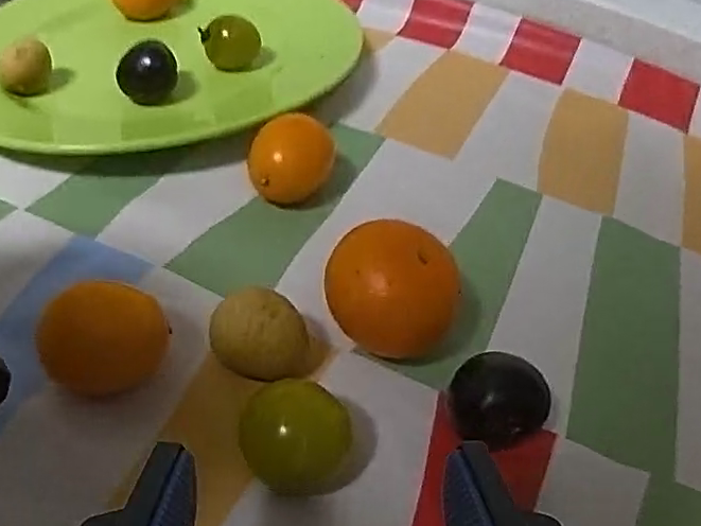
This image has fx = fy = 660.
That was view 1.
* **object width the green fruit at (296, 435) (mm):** 29
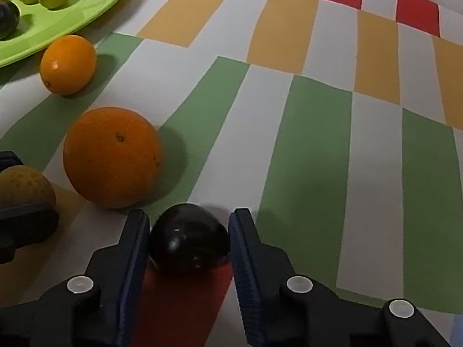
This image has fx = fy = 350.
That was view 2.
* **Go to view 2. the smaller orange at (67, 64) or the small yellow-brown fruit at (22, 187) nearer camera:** small yellow-brown fruit
